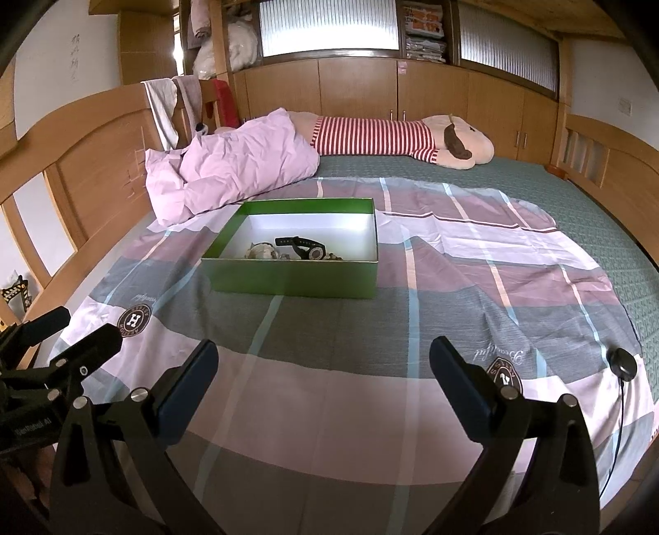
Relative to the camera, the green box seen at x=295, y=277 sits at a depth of 36.3cm.
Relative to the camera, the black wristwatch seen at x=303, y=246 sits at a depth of 46.3cm.
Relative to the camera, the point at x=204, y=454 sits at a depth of 20.2cm.
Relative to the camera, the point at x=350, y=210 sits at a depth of 50.0cm.
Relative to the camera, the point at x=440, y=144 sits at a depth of 86.3cm.
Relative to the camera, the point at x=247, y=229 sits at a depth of 52.1cm.
